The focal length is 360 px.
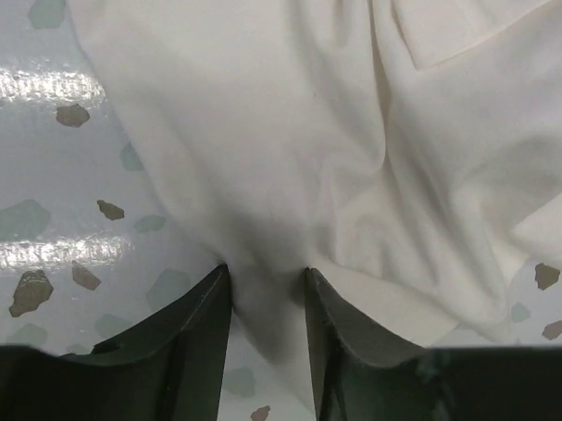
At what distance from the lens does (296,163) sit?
138 mm

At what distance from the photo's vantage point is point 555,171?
123 mm

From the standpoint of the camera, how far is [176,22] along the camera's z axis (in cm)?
12.6

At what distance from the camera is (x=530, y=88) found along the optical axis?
11.6 cm

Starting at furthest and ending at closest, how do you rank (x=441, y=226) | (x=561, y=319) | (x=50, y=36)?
(x=561, y=319)
(x=441, y=226)
(x=50, y=36)

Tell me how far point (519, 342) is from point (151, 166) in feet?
0.715

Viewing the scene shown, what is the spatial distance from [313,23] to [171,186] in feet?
0.261

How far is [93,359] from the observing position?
57 mm

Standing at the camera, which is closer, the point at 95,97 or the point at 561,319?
the point at 95,97

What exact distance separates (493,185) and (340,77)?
7.0cm

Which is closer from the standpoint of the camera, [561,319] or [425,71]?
[425,71]

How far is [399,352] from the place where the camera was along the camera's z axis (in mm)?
66

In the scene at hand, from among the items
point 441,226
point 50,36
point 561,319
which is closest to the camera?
point 50,36

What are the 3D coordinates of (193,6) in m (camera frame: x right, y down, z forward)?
(-0.031, -0.071, 0.126)

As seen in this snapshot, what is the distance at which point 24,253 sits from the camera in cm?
13.1

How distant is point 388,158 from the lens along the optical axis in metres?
0.140

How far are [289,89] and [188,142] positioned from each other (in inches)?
1.67

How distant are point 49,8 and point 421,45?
0.405 feet

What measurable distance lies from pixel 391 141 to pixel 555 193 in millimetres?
64

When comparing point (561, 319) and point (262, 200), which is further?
point (561, 319)

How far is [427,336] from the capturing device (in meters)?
0.183

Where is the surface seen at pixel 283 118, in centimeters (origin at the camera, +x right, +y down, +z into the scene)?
(0.1, -3.4, 13.6)

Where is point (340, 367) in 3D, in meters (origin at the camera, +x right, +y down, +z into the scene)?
(0.011, 0.028, 0.063)
